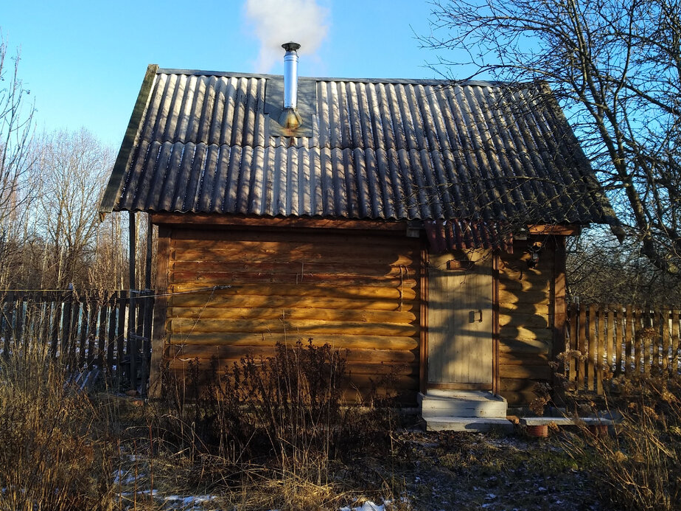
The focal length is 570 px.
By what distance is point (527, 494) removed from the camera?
5.59 metres

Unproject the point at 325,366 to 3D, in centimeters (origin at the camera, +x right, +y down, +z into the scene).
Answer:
(-17, 122, 638)

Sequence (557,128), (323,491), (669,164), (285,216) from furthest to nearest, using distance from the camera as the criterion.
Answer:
(557,128), (285,216), (669,164), (323,491)

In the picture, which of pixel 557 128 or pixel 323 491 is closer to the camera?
pixel 323 491

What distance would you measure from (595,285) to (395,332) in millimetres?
6794

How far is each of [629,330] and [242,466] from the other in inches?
255

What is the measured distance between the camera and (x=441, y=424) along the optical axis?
7.56m

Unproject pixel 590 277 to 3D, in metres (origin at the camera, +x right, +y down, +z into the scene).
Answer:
(5.68, 0.49, 13.23)

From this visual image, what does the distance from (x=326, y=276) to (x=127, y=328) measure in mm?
3369

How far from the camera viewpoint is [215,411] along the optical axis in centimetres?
609

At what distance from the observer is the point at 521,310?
8.41 meters

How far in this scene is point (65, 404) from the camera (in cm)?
488

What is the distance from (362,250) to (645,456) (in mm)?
4395

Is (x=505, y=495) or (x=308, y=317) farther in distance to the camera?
(x=308, y=317)

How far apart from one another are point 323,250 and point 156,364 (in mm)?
2796

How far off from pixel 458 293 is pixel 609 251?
2.07 m

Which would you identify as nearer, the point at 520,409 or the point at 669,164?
the point at 669,164

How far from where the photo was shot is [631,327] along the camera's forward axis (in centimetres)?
895

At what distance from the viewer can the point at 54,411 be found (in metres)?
4.67

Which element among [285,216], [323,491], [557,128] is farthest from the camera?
[557,128]

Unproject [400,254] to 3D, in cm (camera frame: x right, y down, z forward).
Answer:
(86, -2, 826)

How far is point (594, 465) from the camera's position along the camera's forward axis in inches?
210

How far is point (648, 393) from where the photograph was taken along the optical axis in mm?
5086
